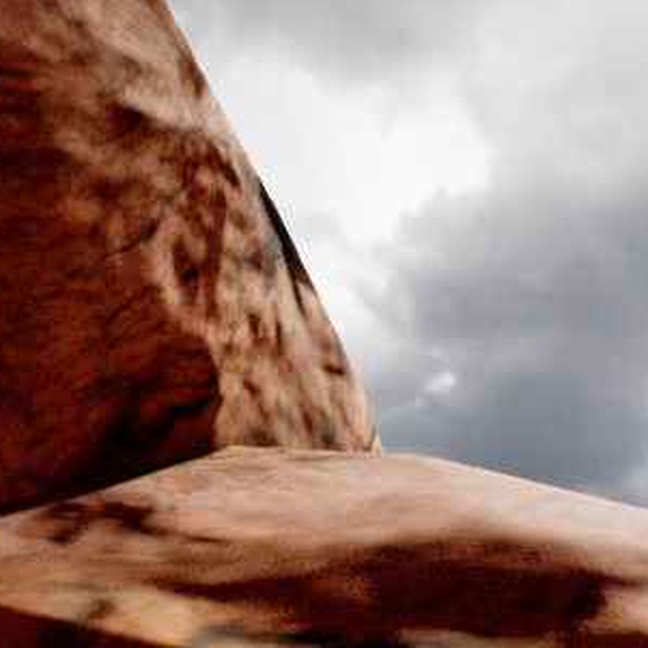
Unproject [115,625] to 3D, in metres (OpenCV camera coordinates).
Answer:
(-1.06, 1.52, 3.38)

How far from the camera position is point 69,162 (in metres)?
6.15

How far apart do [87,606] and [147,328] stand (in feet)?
11.5

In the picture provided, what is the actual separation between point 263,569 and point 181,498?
1.74 metres

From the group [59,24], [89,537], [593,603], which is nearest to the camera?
[593,603]

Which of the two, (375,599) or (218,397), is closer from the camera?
(375,599)

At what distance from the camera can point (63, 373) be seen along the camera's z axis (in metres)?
6.18

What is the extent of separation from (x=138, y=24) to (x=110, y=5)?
0.33m

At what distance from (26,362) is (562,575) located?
4627mm

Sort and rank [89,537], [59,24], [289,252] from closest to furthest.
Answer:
[89,537] → [59,24] → [289,252]

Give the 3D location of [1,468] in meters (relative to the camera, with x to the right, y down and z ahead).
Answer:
(-2.82, 1.26, 5.77)

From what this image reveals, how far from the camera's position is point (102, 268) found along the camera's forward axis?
640cm

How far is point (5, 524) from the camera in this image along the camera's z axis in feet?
17.4

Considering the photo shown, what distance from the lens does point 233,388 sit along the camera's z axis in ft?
24.4

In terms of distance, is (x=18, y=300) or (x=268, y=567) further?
(x=18, y=300)

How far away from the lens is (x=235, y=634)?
3284 millimetres

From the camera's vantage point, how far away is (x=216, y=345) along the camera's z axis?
738 cm

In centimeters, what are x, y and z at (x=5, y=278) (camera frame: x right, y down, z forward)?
(-277, -39, 579)

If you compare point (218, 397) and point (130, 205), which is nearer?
point (130, 205)

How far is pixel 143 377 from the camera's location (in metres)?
6.70

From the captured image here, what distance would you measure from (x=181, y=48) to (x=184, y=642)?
627 centimetres

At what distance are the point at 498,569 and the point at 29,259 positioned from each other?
4.52 meters

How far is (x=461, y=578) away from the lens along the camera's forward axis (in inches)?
151
